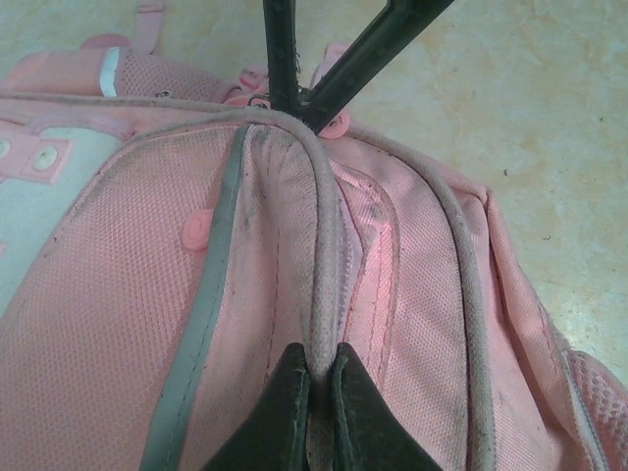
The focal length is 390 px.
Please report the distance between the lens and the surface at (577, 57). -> 0.298 meters
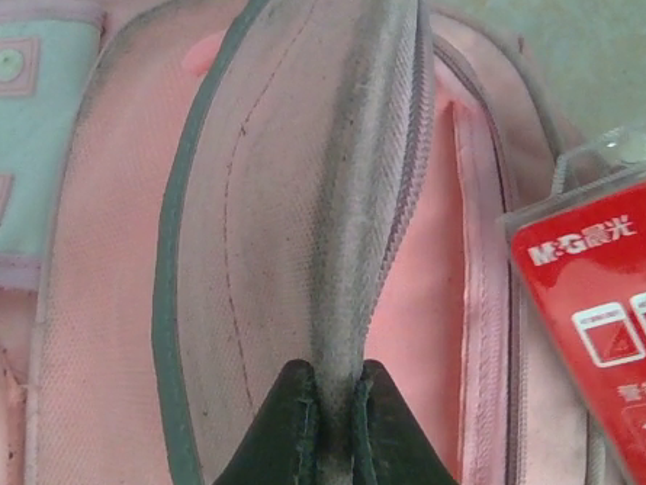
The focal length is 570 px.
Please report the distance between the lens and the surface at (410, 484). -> 0.063 meters
